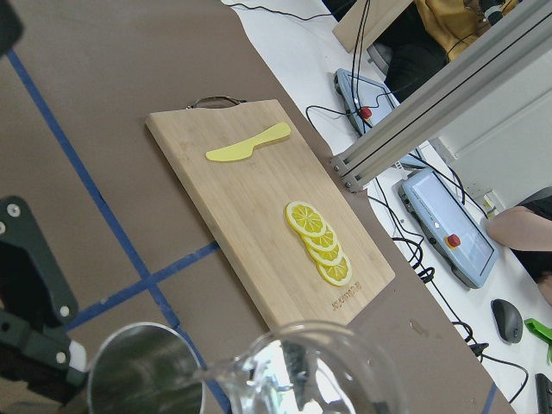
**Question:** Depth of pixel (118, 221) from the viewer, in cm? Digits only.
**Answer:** 39.1

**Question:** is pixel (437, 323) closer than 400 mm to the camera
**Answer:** No

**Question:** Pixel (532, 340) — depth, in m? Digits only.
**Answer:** 0.986

